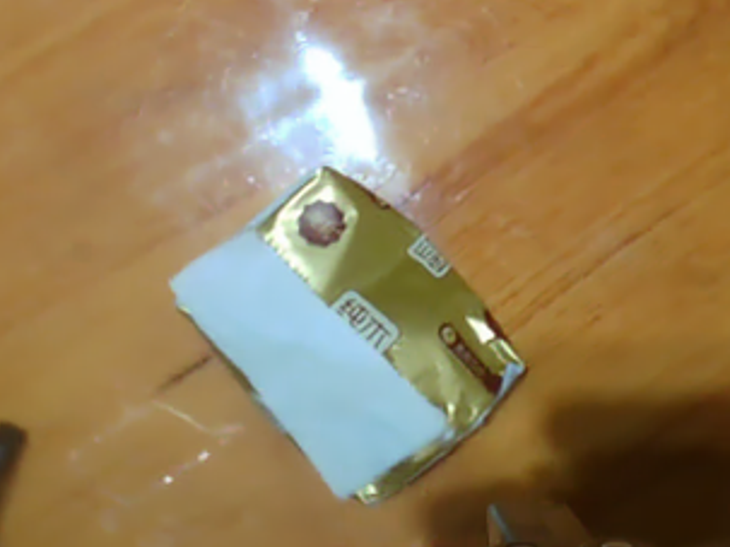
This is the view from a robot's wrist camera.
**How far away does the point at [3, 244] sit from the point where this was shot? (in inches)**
19.7

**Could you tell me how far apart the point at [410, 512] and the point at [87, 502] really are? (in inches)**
5.9

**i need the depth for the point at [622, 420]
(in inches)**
19.3

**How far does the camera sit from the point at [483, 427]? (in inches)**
19.4

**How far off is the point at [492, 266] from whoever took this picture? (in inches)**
19.3

